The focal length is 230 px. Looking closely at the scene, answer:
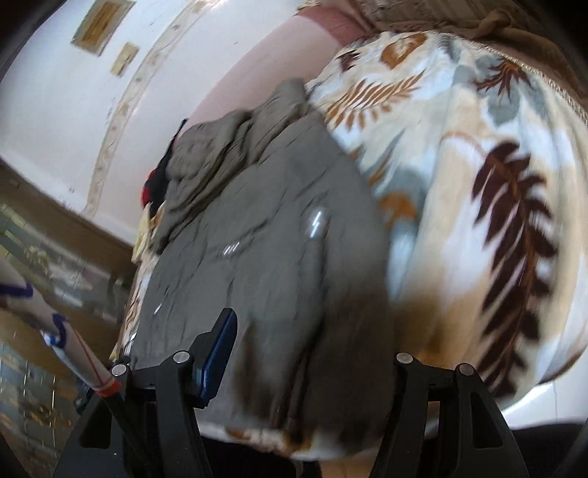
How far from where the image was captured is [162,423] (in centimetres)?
4.1

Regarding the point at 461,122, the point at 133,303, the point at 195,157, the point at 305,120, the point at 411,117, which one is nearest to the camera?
the point at 461,122

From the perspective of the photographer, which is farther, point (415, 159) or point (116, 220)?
point (116, 220)

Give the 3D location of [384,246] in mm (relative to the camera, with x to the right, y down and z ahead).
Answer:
(50, -4, 113)

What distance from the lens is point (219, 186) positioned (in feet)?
1.20

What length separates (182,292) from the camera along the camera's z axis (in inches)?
10.54

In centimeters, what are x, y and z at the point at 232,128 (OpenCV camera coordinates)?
(-10.2, -22.1, 34.5)

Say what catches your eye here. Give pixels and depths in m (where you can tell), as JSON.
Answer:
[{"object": "floor", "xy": [37, 368]}, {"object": "blanket", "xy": [459, 184], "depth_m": 0.098}]

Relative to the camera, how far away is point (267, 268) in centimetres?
15.5

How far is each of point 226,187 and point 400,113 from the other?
278 mm

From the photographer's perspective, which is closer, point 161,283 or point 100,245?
point 161,283

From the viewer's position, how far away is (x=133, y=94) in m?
0.65

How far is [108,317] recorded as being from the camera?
3.287 ft

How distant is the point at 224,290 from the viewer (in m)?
0.19

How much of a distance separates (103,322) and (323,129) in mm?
1528

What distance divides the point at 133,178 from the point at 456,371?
1417 mm

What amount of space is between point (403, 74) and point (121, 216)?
5.291 ft

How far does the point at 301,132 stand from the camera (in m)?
0.23
